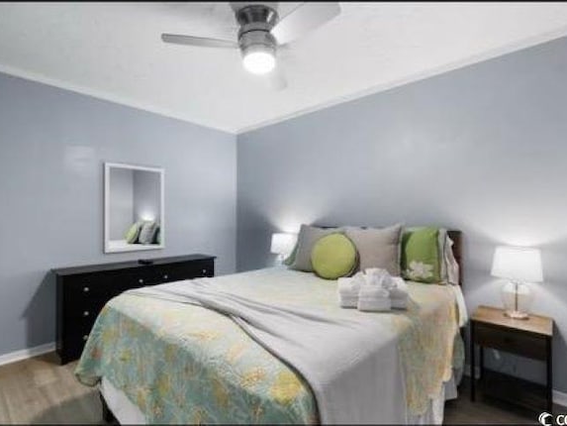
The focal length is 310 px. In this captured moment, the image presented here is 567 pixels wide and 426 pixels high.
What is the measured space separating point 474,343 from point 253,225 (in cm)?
290

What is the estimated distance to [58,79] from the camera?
2.68 metres

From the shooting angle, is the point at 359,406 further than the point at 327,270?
No

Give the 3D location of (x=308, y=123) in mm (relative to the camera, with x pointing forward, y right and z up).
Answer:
(3423, 270, 983)

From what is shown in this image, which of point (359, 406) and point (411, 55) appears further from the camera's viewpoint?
point (411, 55)

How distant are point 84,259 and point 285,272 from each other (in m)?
1.93

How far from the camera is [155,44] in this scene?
6.60 ft

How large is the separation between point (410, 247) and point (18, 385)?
2.28m

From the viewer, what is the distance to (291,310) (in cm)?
136

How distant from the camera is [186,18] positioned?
0.99m

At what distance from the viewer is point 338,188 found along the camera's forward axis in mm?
3200

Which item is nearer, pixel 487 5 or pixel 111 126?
pixel 487 5

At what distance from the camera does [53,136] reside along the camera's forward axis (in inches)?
108

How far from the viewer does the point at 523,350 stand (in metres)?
1.70

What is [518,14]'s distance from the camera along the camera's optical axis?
773 millimetres

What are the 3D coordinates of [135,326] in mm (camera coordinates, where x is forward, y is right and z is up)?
(1419, -680, -519)

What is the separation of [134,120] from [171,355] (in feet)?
9.42

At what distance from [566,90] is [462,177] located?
736mm

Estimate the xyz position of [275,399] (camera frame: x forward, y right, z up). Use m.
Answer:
(0.83, -0.02, -0.50)

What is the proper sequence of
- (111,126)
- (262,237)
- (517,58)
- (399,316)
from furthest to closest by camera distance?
(262,237) > (111,126) > (517,58) > (399,316)

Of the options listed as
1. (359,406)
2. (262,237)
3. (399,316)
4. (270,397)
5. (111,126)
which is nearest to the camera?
(359,406)

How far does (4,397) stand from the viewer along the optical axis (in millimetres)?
794

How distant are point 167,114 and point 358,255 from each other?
267 cm
